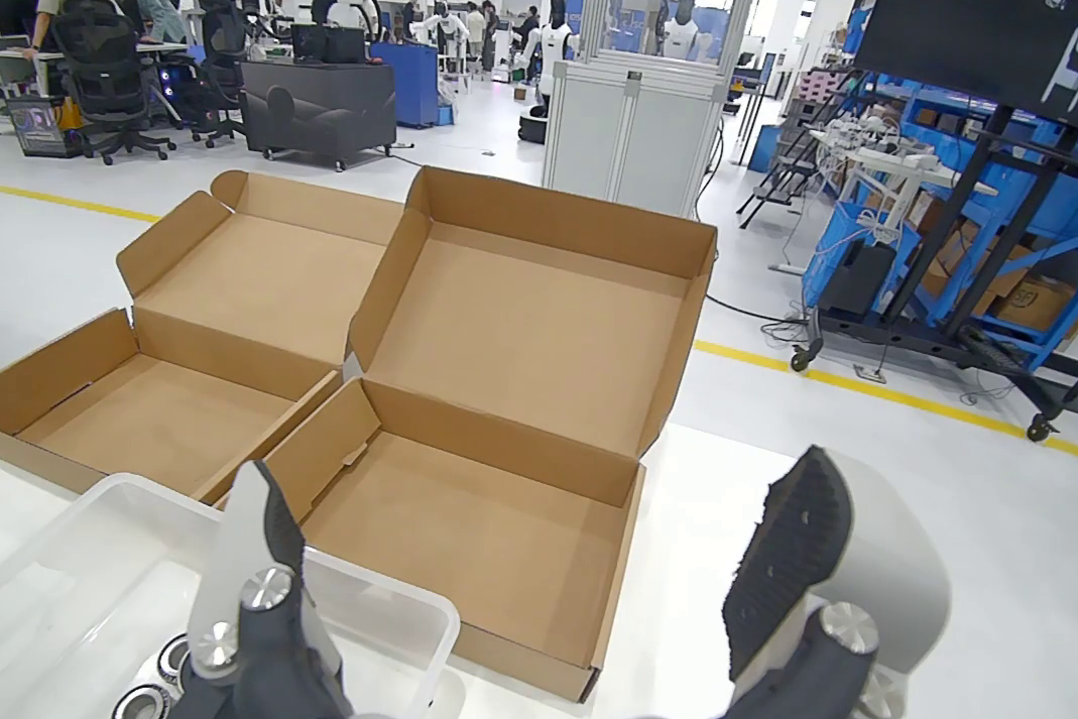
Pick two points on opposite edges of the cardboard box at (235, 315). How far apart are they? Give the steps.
Physical span ≈ 46.7 cm
Opposite edges: (50, 479), (369, 198)
Span in the image = √((369 - 50)² + (479 - 198)²) = 425 px
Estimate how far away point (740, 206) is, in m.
3.01
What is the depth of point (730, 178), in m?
3.55
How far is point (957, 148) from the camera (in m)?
2.04
